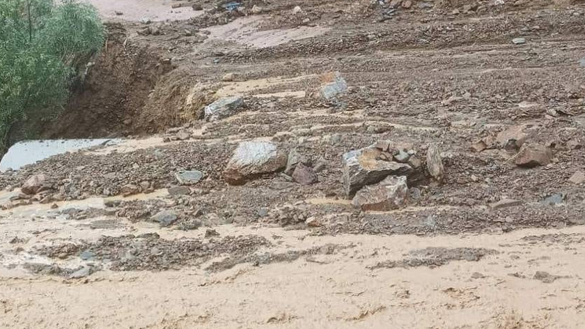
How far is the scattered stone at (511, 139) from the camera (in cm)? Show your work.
Edges: (495, 137), (526, 137)
Real size ≈ 32.5 cm
Size in the image = 526 − 495 = 31 px
Focal length ≈ 620 px
Distance from the camera = focal length × real size / size in the image = 620 × 32.5 / 31 = 650.0 cm
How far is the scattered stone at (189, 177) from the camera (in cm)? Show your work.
Edges: (175, 177), (203, 176)
Real size ≈ 31.9 cm
Size in the image = √((203 − 175)² + (177 − 176)²) = 28 px
Distance from the camera = focal length × real size / size in the image = 620 × 31.9 / 28 = 706.4 cm
